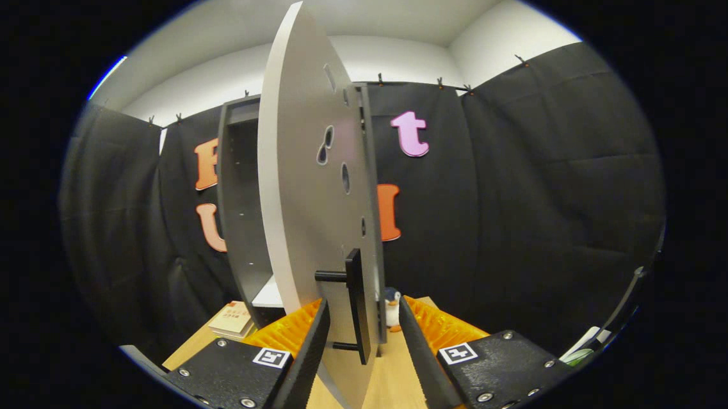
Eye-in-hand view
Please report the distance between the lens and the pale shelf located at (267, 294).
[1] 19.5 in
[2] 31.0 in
[1]
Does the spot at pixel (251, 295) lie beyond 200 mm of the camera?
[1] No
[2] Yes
[2]
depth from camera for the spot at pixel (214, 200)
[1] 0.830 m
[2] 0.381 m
[1]
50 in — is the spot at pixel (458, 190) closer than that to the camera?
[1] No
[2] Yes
[2]
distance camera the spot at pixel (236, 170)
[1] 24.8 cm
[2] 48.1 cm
[2]
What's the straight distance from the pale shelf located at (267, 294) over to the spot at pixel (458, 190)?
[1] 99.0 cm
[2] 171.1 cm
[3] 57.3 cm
[1]
